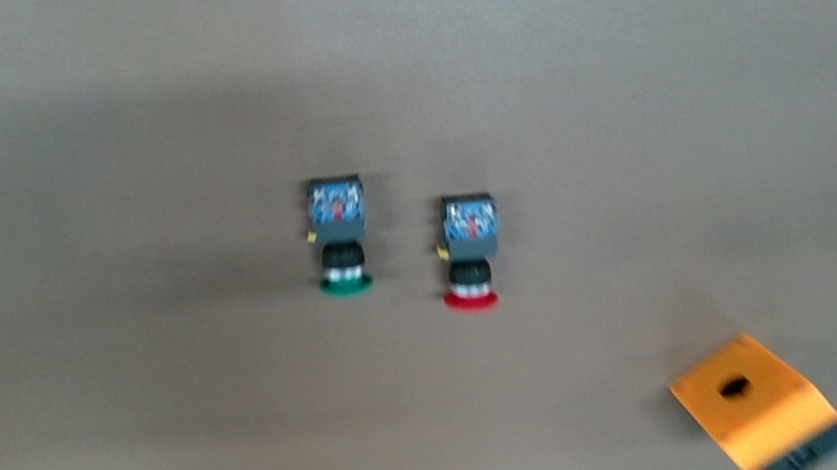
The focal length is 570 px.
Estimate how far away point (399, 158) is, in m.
0.380
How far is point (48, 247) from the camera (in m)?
0.400
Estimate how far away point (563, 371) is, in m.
0.448
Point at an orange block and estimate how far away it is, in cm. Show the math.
Position in the image: (755, 412)
Opposite edges: (719, 446), (800, 374)
Apparent size = √((800 − 719)² + (446 − 374)²) = 108 px
Physical size ≈ 7.2 cm
Distance from the camera = focal length × physical size / apparent size = 570 × 7.2 / 108 = 38.0 cm
